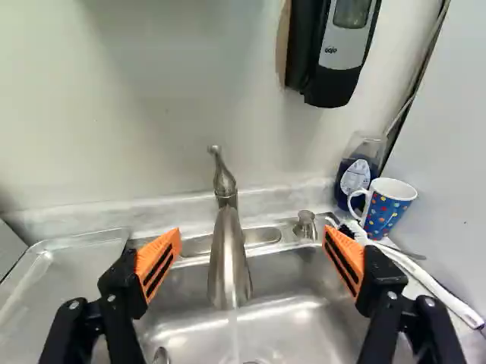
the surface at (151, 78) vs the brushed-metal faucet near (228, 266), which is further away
It's the surface at (151, 78).
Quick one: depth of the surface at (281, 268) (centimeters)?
It's 47.4 cm away.
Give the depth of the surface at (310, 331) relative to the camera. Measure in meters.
0.473 m from the camera.
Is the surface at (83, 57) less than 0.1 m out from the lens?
no
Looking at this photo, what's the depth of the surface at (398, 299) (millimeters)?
103 mm, roughly.
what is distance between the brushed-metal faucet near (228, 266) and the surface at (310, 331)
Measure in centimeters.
It's about 43.8 cm.
